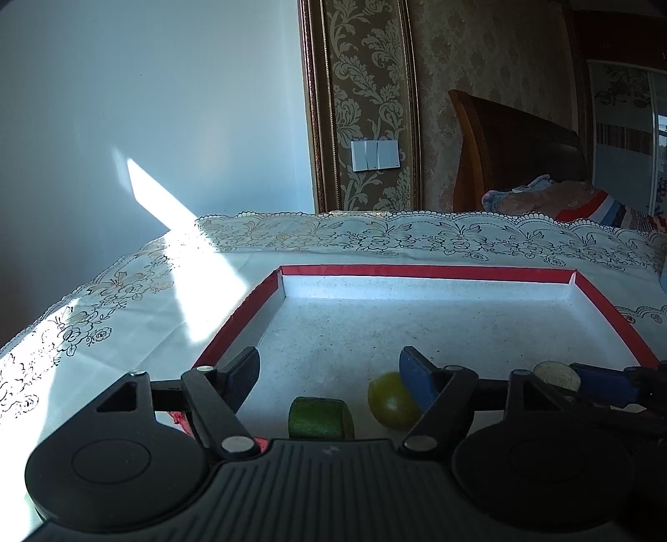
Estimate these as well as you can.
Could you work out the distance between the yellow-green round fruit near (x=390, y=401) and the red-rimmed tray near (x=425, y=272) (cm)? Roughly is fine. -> 16 centimeters.
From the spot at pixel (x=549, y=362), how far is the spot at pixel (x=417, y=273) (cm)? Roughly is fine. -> 16 centimeters.
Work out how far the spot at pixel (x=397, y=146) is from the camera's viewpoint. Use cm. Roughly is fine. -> 90 centimeters.
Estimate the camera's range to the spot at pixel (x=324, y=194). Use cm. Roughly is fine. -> 83 centimeters.
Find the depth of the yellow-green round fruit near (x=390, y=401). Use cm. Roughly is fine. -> 15 centimeters.
